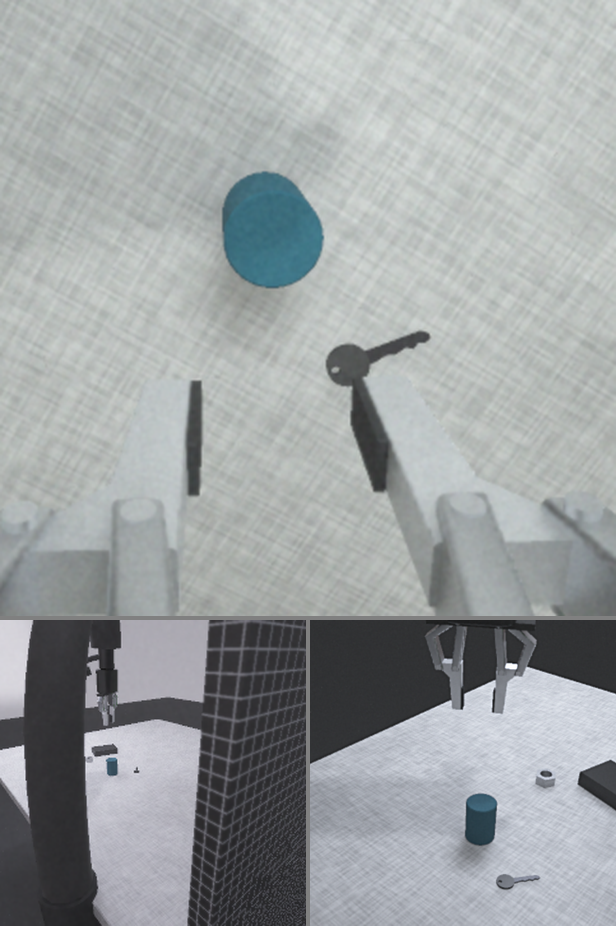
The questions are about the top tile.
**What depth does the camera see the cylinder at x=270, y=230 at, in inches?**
9.5 inches.

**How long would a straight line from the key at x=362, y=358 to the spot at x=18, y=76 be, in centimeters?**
18.3 centimeters.

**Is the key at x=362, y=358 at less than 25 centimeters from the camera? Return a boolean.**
False

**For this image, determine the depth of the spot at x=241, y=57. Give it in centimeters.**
26.9 centimeters.

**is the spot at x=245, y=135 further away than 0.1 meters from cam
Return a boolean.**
True

